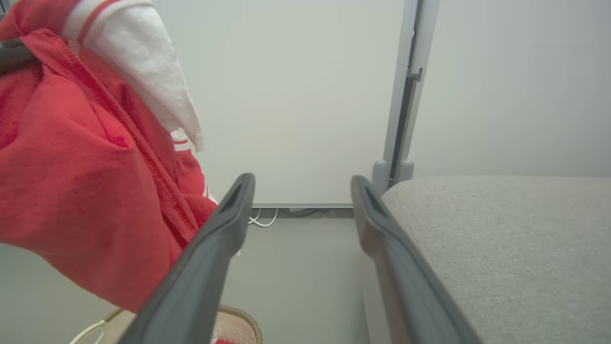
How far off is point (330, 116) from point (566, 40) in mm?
613

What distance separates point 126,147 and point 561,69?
927mm

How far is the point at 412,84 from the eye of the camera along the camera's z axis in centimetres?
63.5

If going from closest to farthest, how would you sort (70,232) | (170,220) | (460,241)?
1. (70,232)
2. (170,220)
3. (460,241)

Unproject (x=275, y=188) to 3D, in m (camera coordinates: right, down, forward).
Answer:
(-0.098, 0.053, 0.798)

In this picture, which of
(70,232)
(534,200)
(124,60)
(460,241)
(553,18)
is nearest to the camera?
(70,232)

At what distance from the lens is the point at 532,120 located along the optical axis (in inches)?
26.11

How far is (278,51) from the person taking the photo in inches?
23.73

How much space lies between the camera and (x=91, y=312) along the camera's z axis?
1.901 ft

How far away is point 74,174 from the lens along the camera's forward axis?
11.9 cm

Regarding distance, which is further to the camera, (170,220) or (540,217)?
(540,217)

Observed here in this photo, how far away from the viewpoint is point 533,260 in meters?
0.252

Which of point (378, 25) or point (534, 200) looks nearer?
point (534, 200)

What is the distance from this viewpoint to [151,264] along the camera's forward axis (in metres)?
0.162

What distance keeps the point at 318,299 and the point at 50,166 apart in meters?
0.613

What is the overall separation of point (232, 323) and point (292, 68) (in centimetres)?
57.6

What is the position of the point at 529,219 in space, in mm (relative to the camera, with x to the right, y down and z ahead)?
(291, 62, 308)

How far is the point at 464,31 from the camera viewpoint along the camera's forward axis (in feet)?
1.859

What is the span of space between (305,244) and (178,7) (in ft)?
2.358

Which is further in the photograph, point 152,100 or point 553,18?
point 553,18

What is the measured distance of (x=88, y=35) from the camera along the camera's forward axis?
0.140 meters

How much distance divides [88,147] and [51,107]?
27mm

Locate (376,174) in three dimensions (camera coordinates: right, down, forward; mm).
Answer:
(220, 6, 760)
